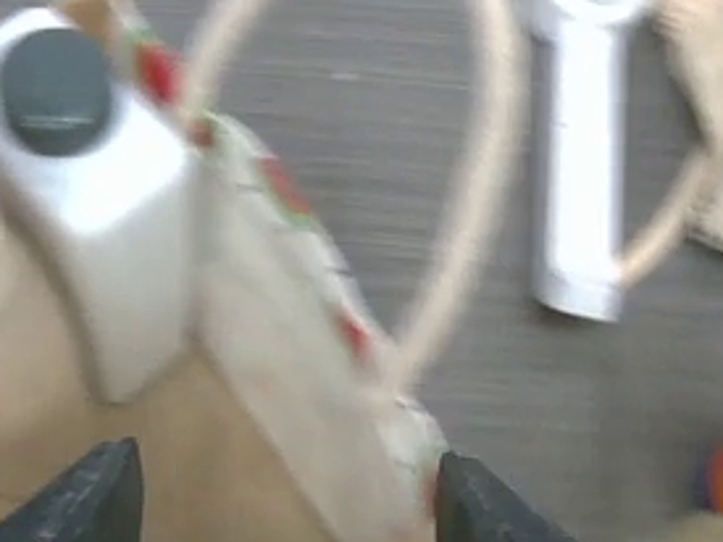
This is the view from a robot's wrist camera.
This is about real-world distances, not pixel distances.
[request] Now find how far point (648, 43) is from point (666, 493).
[reply] 24.1 centimeters
[request] depth of point (600, 359)
[reply] 47.6 centimeters
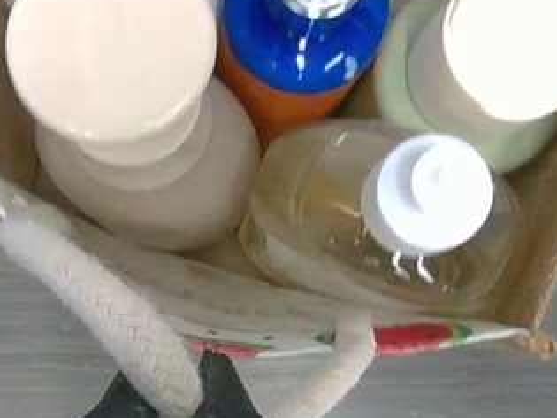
[request] Now find how far point (552, 349) is from point (71, 13).
[reply] 16.3 centimeters
[request] depth of point (89, 181)
[reply] 22.7 centimeters
